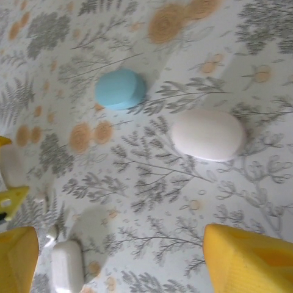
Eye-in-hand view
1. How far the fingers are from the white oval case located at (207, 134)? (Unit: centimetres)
The Euclidean distance from the gripper fingertips to the white oval case located at (207, 134) is 13.0 cm.
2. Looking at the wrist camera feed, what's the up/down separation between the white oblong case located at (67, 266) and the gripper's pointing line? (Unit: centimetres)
To line the gripper up with the white oblong case located at (67, 266) in its own frame, it must move 17.1 cm down.
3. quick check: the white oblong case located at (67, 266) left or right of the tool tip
For alignment with the white oblong case located at (67, 266), the direction of travel is left.
